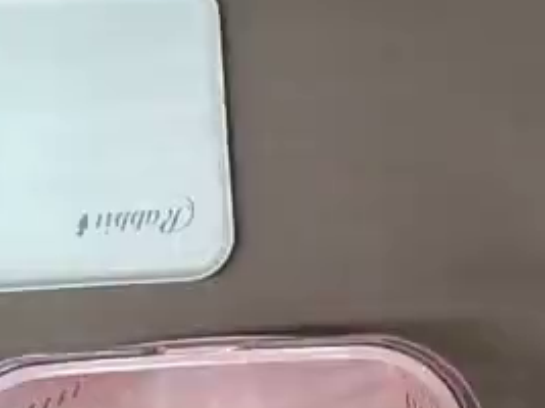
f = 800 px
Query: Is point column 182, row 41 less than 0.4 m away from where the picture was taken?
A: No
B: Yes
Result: A
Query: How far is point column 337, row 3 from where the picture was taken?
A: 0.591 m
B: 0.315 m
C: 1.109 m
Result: A
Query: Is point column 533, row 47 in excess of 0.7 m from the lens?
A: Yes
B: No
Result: B
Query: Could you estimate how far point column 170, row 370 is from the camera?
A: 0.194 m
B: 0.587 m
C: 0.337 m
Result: B
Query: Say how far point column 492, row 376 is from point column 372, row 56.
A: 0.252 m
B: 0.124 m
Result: A
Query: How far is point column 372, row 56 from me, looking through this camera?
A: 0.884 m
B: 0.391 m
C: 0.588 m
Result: C
